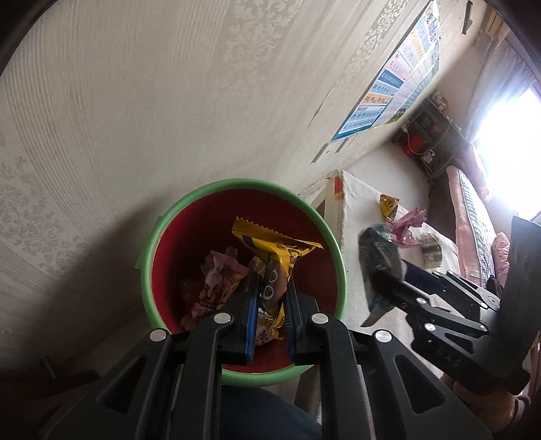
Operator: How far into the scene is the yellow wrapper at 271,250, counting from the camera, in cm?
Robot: 10.6 centimeters.
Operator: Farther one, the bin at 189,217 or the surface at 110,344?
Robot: Looks like the surface at 110,344.
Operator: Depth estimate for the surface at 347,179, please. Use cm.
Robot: 40.2 centimeters, roughly.
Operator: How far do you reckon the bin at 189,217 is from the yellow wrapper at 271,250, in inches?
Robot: My estimate is 7.2 inches.
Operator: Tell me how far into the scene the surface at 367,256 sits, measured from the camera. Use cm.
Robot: 15.0 centimeters, roughly.
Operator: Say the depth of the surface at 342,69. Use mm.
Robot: I'd say 267 millimeters.
